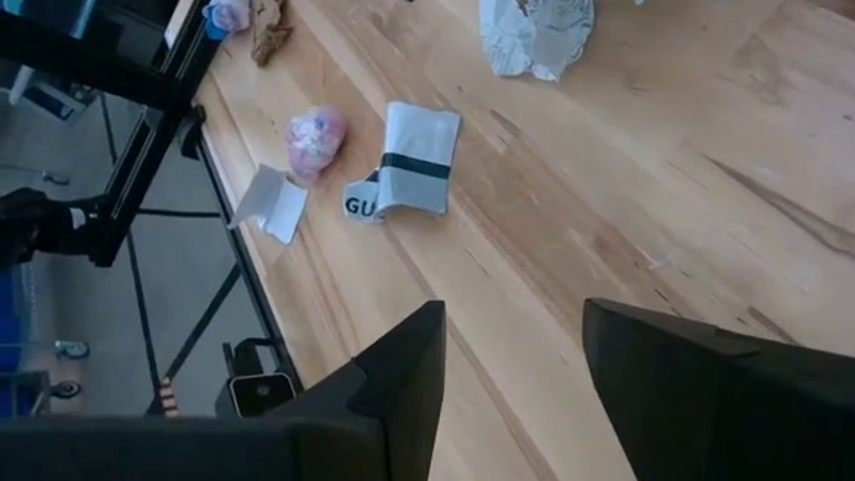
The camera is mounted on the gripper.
The straight-line distance between the gripper tips and the white paper scrap at [274, 198] is 13.5 inches.
